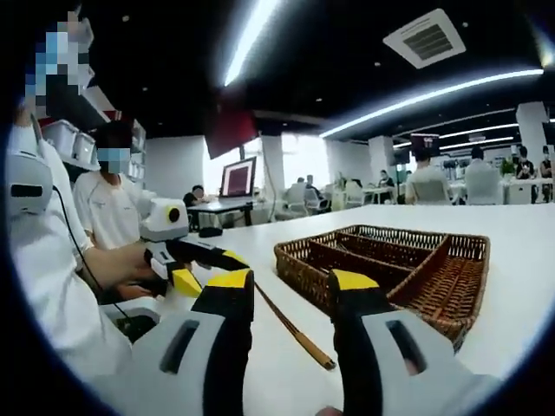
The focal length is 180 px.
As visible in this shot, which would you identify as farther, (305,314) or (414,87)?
(414,87)

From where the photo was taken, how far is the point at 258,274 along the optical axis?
0.332 meters

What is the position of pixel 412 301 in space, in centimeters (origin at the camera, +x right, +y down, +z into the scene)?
(15.5, 13.4, 16.2)

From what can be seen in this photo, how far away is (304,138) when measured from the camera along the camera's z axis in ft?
16.377

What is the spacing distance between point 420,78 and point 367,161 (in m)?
3.542

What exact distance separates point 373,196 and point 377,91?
7.591ft

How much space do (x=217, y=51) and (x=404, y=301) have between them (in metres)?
2.954

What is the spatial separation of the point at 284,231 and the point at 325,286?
1.630 ft

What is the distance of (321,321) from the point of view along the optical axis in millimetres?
180

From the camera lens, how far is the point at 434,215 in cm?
60.3

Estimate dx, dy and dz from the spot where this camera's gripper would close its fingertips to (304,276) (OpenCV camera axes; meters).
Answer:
(0.013, 0.062, 0.118)

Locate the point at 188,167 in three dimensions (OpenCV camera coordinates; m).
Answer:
(-2.186, -0.580, 3.603)

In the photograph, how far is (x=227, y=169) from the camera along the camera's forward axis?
114.0cm

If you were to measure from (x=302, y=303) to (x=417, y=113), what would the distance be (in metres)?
5.046

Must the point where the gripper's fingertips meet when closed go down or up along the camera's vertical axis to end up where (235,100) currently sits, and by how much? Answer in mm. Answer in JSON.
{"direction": "up", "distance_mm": 566}

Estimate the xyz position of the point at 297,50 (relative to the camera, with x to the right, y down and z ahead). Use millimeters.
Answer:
(136, -2015, 2011)

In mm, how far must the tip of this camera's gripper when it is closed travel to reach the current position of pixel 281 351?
103

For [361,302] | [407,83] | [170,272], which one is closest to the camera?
[361,302]

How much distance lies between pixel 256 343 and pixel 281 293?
0.373 feet

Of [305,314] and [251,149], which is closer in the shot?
[305,314]

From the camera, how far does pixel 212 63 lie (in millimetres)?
2097

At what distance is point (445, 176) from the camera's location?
54.79 inches

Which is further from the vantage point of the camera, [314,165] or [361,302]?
[314,165]

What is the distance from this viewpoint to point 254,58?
215.1 cm

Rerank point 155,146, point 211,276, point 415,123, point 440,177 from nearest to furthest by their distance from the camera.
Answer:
point 211,276 → point 440,177 → point 155,146 → point 415,123

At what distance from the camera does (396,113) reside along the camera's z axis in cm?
369.3

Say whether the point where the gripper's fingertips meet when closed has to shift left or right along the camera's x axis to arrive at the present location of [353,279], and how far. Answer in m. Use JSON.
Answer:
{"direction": "right", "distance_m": 0.024}
